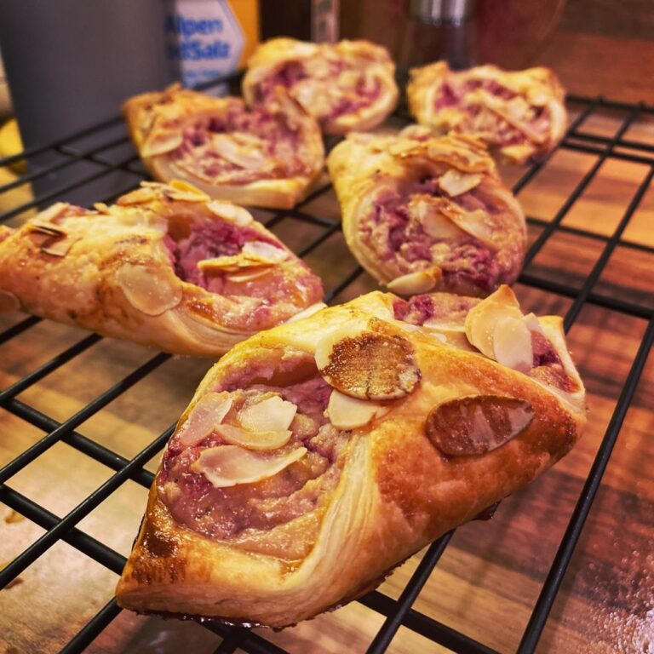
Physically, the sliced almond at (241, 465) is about 2.1 cm in length.
